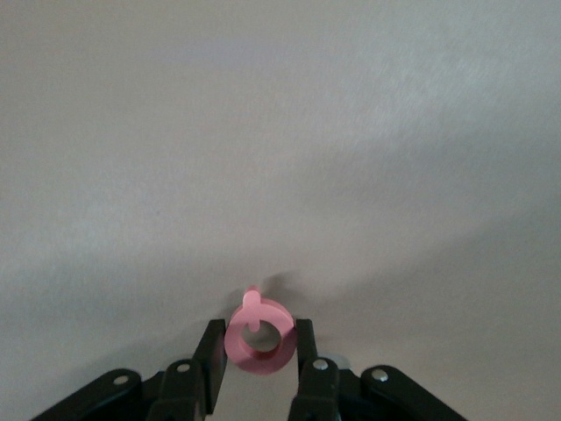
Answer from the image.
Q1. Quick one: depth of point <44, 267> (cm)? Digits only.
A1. 16.8

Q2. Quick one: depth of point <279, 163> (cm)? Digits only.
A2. 16.8

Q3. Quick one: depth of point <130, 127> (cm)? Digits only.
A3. 16.6

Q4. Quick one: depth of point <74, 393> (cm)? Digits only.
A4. 10.1

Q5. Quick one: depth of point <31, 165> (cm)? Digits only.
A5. 16.6

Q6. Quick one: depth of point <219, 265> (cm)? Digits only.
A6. 17.0

